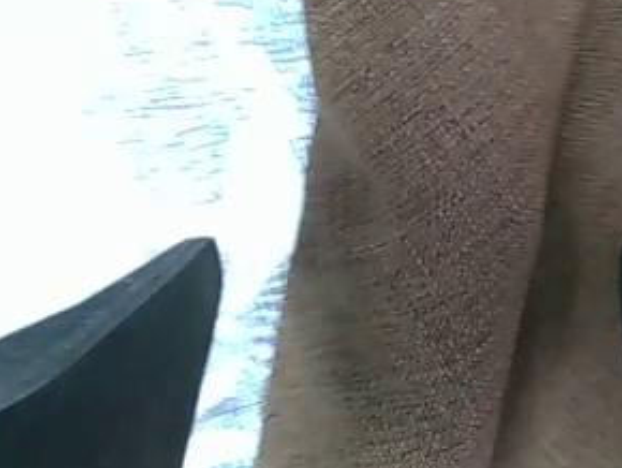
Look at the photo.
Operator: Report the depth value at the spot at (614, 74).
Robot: Around 14.7 cm
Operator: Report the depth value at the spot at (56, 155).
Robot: Around 23.1 cm
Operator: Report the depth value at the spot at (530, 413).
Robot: Around 17.1 cm
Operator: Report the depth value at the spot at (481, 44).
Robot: Around 13.8 cm
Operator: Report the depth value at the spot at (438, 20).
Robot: Around 13.4 cm
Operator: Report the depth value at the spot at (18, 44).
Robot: Around 23.0 cm
